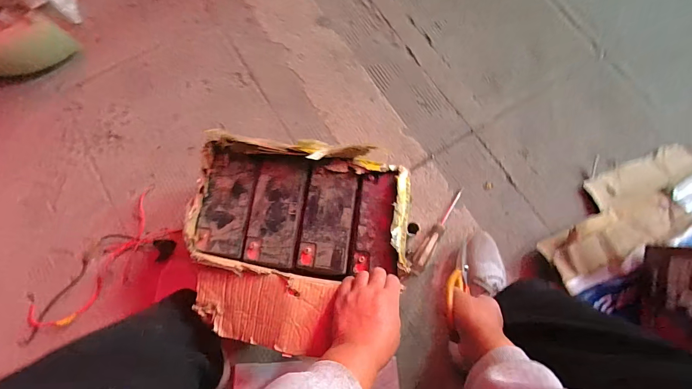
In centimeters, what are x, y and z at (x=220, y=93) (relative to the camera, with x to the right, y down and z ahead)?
(-28.7, -23.2, 78.7)

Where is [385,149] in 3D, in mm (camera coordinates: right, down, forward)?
(86, -97, 740)

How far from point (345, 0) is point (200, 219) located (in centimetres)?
64.9

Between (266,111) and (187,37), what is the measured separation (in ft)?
0.933

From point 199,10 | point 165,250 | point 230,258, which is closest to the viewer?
point 230,258

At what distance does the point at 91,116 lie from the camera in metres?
0.770

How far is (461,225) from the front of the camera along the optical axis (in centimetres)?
70.1

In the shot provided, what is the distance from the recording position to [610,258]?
62.9 centimetres

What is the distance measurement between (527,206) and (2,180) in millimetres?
1105

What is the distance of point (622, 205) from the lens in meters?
0.706

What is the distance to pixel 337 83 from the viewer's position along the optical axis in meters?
0.795

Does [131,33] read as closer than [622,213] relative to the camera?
No

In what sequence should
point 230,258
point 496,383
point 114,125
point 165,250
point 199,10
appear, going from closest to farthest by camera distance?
1. point 496,383
2. point 230,258
3. point 165,250
4. point 114,125
5. point 199,10

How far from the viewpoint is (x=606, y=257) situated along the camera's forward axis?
62.9 cm

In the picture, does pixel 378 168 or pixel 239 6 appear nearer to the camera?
pixel 378 168

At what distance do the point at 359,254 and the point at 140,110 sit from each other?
2.035ft

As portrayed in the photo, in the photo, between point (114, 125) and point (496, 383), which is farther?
point (114, 125)

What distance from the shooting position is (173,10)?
0.846m

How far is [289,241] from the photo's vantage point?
51.6cm

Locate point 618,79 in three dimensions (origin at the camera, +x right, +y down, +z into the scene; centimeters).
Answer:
(62.5, -26.3, 78.6)

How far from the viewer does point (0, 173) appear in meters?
0.728

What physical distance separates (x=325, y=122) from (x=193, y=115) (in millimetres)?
300

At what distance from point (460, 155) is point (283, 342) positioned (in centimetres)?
52.6
